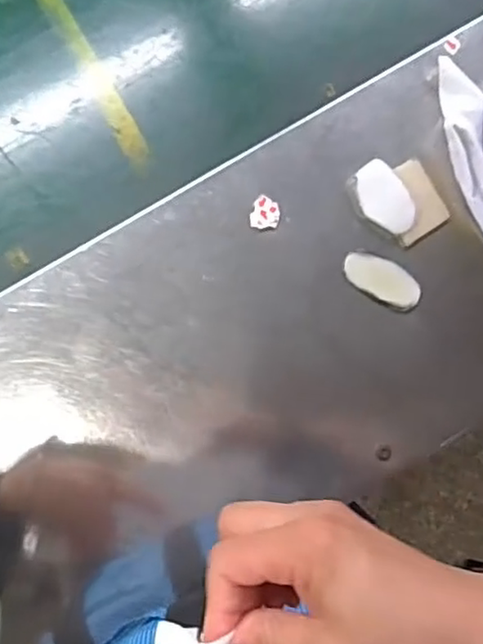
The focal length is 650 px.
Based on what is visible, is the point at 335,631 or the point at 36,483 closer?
the point at 335,631

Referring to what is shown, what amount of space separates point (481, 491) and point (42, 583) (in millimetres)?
858

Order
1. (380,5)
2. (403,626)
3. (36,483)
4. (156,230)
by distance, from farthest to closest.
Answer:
(36,483) → (380,5) → (156,230) → (403,626)

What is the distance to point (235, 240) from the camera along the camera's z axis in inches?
19.15

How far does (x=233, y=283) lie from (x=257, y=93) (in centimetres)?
15.7

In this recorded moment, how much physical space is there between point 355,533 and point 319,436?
0.244 metres

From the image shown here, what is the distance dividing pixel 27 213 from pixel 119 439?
18.6 cm

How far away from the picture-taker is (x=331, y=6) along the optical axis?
1.736 ft

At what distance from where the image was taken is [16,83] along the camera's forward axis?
492mm

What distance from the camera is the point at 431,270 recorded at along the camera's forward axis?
50.9 centimetres

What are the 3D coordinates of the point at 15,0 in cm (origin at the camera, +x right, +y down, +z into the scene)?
(-17.3, -24.5, 49.4)

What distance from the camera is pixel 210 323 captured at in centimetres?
48.2

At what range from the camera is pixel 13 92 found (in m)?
0.491

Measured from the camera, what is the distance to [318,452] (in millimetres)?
497

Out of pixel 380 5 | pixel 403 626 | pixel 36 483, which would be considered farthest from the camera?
pixel 36 483

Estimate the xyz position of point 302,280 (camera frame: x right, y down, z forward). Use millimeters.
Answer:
(45, -31, 493)

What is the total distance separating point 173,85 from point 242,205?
0.377 ft

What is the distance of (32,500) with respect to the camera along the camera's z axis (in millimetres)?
629

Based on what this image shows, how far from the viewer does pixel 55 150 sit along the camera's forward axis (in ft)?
1.626

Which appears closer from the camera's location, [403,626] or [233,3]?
[403,626]

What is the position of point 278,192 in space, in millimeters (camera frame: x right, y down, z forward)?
(27, -96, 491)

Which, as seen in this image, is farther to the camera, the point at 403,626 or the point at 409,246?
the point at 409,246

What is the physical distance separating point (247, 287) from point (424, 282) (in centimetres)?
13.7
